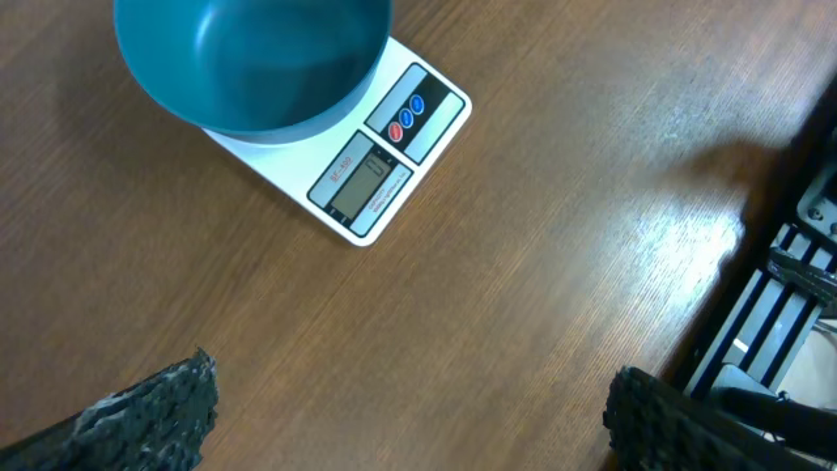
[request] Is the white scale at (349, 172) found on the right side of the jaws from the camera's view? Return a boolean.
[reply] false
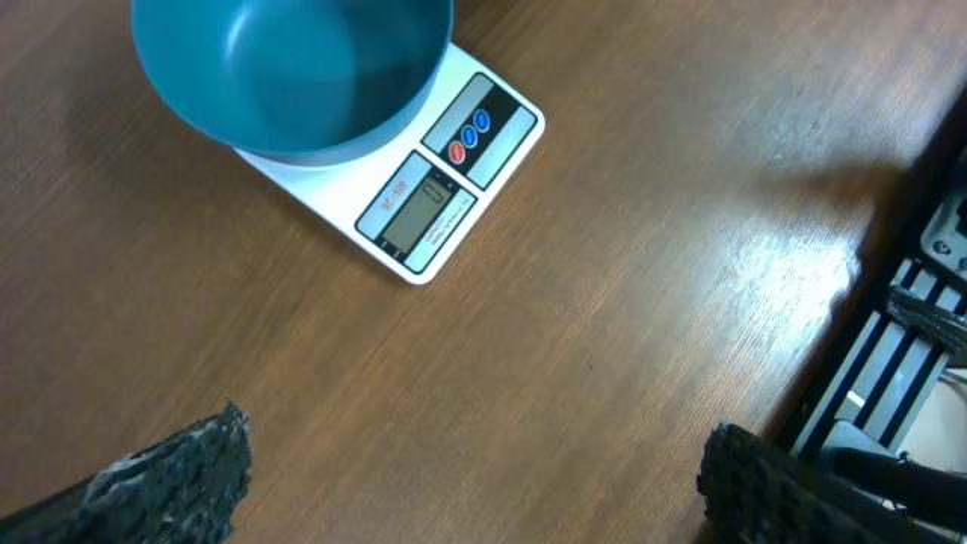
[request] Is the white scale at (404, 198) found on the right side of the jaws from the camera's view? Return a boolean.
[reply] false
